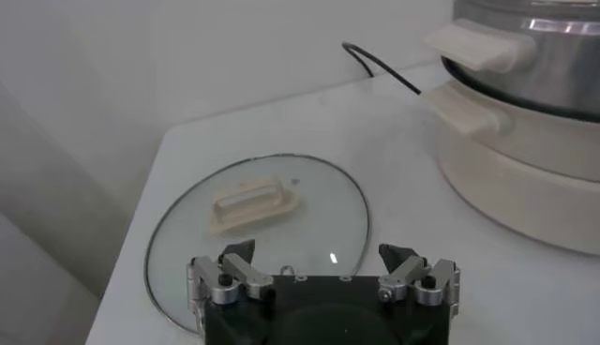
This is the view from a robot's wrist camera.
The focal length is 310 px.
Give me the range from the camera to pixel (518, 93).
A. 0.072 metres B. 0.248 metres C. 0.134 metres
B. 0.248 metres
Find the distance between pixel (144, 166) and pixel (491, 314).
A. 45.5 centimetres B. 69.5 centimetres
B. 69.5 centimetres
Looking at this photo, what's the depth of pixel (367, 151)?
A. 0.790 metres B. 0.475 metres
B. 0.475 metres
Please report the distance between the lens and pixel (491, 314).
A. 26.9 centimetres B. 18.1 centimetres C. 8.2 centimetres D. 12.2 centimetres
A. 26.9 centimetres
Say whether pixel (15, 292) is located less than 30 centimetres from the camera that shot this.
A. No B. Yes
A. No
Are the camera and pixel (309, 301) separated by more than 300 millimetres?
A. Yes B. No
B. No
